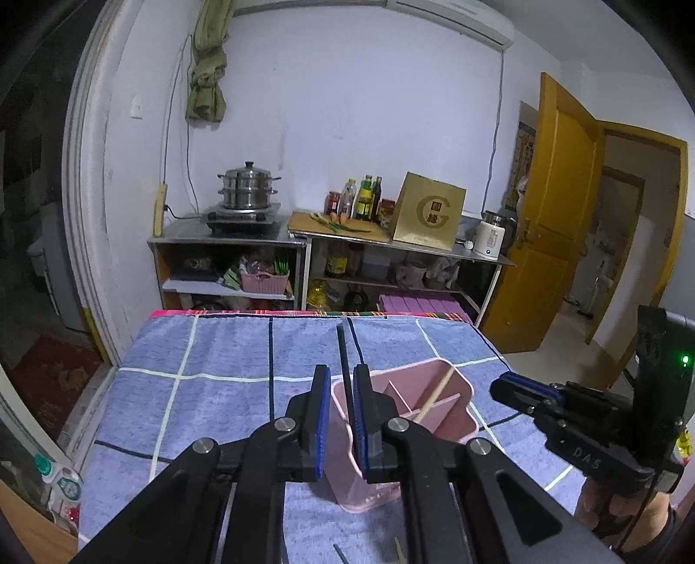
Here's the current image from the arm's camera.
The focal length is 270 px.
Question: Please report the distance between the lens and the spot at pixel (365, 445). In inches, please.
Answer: around 3.0in

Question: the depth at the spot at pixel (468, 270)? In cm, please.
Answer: around 161.1cm

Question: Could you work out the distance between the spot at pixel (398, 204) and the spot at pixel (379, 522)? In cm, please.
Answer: around 117.2cm

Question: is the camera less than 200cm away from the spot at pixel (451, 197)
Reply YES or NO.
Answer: YES

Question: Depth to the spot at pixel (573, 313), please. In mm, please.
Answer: around 2634mm

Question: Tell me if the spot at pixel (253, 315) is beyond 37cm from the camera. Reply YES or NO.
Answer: YES

